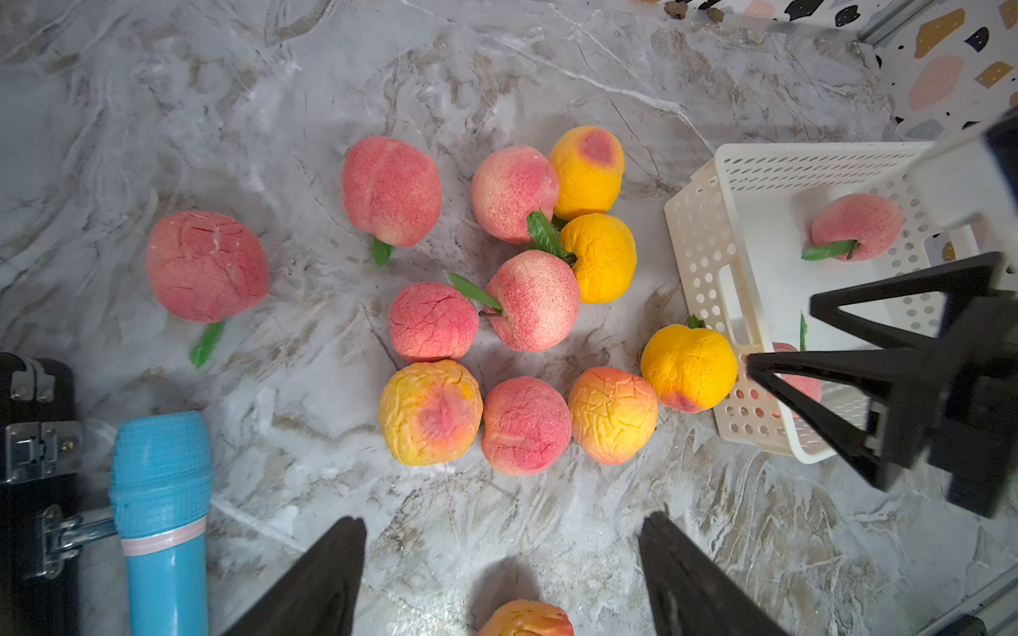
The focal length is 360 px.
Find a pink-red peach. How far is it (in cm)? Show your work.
Location: (390, 175)
Edges: (341, 179), (441, 204)
Span in pixels = sqrt((441 - 341)^2 + (204 - 179)^2) = 103 px
Actual span ≈ 6.9 cm
Depth = focal length * actual span / span in pixels = 360 * 6.9 / 103 = 24.1 cm
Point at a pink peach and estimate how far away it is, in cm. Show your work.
Location: (528, 422)
Edges: (484, 426), (571, 426)
Span in pixels = 571 - 484 = 87 px
Actual span ≈ 6.0 cm
Depth = focal length * actual span / span in pixels = 360 * 6.0 / 87 = 24.8 cm
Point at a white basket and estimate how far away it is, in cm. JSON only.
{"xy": [790, 177], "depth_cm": 38.8}
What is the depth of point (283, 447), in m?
0.254
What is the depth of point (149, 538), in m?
0.195
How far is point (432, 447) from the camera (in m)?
0.224
